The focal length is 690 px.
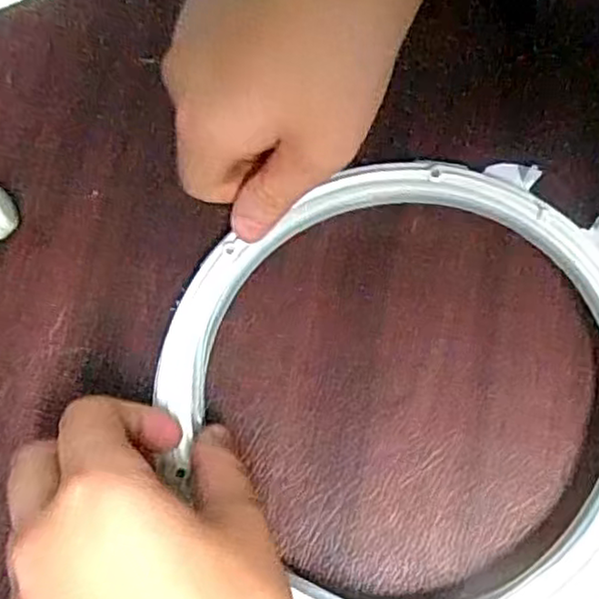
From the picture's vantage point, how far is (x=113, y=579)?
0.577ft

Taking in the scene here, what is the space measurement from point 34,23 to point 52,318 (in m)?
0.15

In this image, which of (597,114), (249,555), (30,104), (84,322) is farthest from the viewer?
(597,114)

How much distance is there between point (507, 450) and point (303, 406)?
0.08 metres

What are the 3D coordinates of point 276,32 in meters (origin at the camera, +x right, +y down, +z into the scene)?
(-0.007, -0.082, 0.219)

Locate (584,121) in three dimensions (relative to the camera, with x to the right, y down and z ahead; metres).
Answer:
(0.177, -0.110, 0.425)

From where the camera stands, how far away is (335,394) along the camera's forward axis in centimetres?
28.0

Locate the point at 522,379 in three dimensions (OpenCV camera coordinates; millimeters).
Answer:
(90, 32, 274)

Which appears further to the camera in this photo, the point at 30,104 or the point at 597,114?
the point at 597,114

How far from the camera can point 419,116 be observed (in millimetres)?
433

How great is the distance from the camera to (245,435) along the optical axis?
0.28 metres

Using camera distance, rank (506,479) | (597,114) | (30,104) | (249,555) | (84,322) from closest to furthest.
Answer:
(249,555), (506,479), (84,322), (30,104), (597,114)

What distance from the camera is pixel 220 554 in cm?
18.6

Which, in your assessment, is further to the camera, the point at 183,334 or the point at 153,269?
the point at 153,269

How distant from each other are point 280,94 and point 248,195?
0.155 ft

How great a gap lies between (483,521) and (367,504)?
4.4cm

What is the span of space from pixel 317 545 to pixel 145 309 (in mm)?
123

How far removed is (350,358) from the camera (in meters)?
0.29

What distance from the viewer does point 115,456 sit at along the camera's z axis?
199 mm

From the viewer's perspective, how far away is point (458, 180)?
11.25 inches

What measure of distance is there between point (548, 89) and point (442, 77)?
0.07m

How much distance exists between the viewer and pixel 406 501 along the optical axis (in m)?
0.26

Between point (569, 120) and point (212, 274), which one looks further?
point (569, 120)
